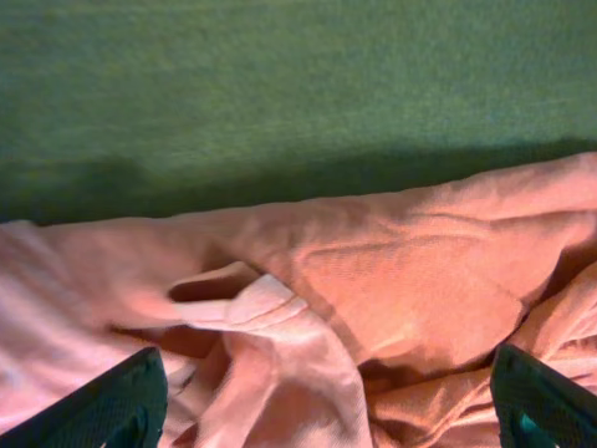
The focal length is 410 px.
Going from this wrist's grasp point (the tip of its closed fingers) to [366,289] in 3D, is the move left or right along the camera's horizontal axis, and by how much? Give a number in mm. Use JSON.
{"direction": "right", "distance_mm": 19}

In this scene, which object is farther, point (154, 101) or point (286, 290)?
point (154, 101)

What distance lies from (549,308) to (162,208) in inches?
6.81

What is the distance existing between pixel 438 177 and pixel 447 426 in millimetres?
111

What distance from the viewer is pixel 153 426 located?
9.2 cm

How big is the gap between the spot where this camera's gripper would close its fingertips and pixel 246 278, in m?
0.053

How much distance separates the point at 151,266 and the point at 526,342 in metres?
0.150

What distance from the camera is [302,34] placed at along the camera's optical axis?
0.608 feet

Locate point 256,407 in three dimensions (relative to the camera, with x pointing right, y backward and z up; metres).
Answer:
(-0.016, -0.159, -0.071)

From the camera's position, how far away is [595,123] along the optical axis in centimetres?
20.0

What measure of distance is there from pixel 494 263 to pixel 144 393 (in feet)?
0.446

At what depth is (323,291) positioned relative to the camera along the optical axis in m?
0.150

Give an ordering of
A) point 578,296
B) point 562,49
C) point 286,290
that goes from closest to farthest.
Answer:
point 286,290, point 578,296, point 562,49

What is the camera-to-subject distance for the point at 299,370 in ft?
0.528

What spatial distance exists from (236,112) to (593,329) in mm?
198

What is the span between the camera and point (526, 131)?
0.647 ft

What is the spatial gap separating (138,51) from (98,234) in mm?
82

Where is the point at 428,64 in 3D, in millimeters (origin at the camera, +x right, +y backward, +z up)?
(63, -191, 78)

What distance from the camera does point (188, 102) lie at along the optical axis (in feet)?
0.602

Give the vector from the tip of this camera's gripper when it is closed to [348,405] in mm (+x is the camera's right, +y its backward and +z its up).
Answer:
(13, -60, -37)

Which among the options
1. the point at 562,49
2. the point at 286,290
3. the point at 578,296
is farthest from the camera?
the point at 562,49

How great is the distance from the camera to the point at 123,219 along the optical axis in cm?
16.4

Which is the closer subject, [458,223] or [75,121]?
[458,223]

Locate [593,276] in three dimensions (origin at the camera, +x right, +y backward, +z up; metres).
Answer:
(0.131, -0.167, -0.023)

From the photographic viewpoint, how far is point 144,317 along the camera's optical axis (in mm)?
157

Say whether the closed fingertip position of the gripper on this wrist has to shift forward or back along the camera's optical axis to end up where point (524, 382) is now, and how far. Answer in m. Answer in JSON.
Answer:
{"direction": "back", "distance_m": 0.018}

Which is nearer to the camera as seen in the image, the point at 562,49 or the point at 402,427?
the point at 402,427
